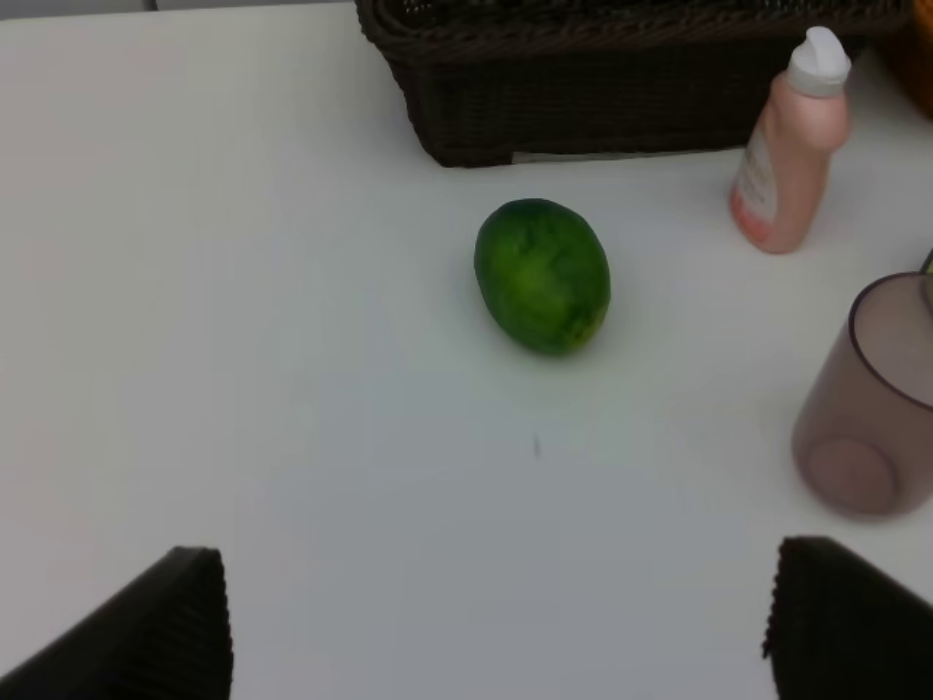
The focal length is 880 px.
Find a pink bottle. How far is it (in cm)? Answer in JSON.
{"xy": [787, 153], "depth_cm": 44.2}
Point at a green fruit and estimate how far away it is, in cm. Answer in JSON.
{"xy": [543, 279], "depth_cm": 42.0}
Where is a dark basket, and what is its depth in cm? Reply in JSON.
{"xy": [627, 75], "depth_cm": 47.9}
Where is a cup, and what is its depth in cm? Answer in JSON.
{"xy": [875, 410], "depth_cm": 33.7}
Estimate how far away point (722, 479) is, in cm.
41.2
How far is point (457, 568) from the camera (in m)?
0.384
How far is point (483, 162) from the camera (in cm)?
53.3
